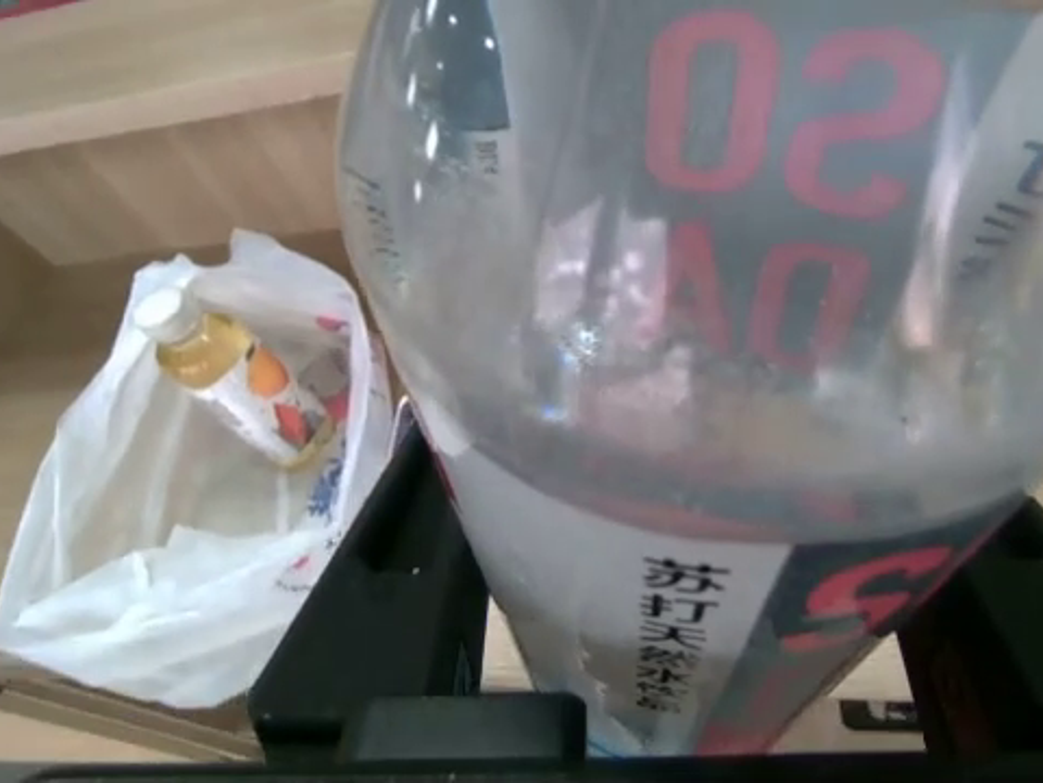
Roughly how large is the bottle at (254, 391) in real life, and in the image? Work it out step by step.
Actual size: about 18.5 cm
Edge pixels: (143, 298), (323, 449)
Apparent size = sqrt((323 - 143)^2 + (449 - 298)^2) = 235 px
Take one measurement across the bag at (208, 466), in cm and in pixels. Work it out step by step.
Actual size: about 33.1 cm
Edge pixels: (95, 686), (315, 263)
Apparent size = sqrt((315 - 95)^2 + (686 - 263)^2) = 477 px
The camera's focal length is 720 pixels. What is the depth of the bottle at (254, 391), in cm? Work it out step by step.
Distance = focal length * actual size / apparent size = 720 * 18.5 / 235 = 56.7 cm
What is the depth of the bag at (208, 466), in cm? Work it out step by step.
Distance = focal length * actual size / apparent size = 720 * 33.1 / 477 = 50.0 cm
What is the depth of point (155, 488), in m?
0.59
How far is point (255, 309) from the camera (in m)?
0.58
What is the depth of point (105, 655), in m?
0.46
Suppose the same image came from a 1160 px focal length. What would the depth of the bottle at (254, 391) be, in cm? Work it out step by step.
Distance = focal length * actual size / apparent size = 1160 * 18.5 / 235 = 91.3 cm
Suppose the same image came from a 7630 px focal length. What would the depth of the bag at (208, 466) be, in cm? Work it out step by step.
Distance = focal length * actual size / apparent size = 7630 * 33.1 / 477 = 529.5 cm
